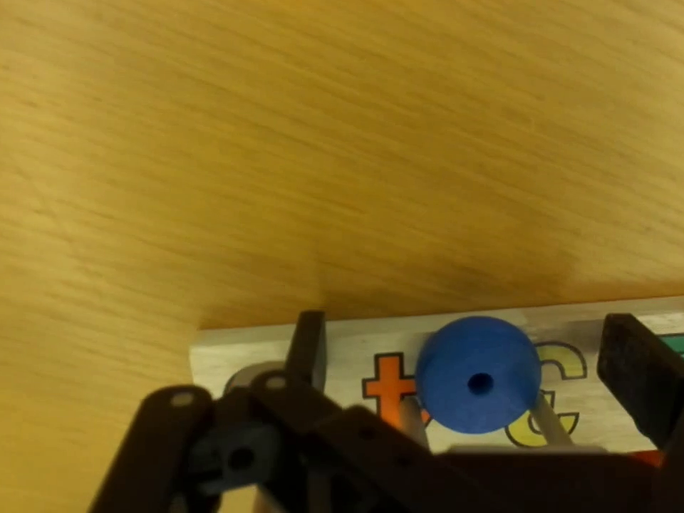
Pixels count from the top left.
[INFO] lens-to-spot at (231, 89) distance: 0.145 metres
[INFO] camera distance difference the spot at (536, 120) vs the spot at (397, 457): 0.063 metres
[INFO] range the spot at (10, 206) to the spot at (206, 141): 0.061 metres
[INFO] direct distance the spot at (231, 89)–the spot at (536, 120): 0.086 metres
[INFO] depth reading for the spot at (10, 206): 0.156 metres
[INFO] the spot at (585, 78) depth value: 0.144 metres
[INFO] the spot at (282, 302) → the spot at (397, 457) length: 0.089 metres
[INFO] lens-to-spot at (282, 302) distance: 0.168 metres
